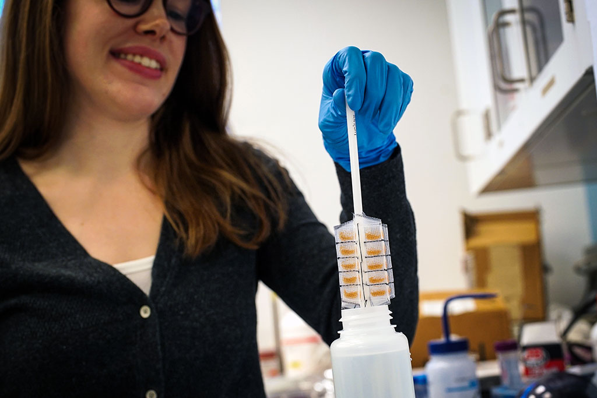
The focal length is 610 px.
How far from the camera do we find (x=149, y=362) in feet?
2.83

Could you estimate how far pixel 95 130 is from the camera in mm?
1030

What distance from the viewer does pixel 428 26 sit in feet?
3.99

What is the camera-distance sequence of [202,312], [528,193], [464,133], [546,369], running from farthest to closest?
[528,193] → [464,133] → [546,369] → [202,312]

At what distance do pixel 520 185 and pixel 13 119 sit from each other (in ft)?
5.18

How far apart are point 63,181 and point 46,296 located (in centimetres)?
22

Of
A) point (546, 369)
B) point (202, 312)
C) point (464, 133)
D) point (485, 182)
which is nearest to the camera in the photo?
point (202, 312)

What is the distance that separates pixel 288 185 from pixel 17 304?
0.46 meters

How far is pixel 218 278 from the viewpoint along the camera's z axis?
957 mm

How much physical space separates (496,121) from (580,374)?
0.81 meters

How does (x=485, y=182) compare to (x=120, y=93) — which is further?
(x=485, y=182)

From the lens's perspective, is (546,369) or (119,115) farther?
(546,369)

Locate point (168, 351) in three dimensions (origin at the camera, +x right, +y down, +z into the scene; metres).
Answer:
(-0.19, 0.22, 0.89)

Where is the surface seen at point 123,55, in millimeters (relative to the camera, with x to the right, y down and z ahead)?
(-276, -228, 959)

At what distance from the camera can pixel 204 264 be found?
3.16ft

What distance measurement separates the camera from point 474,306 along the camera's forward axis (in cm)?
222

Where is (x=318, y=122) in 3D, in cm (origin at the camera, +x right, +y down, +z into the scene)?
(2, -8, 61)

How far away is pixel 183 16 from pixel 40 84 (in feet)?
0.87

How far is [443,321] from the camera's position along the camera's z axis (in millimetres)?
1308

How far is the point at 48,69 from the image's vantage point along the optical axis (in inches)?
39.6

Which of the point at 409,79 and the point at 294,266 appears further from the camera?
the point at 294,266

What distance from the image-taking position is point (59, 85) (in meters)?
1.03

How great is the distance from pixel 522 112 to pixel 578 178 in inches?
31.6
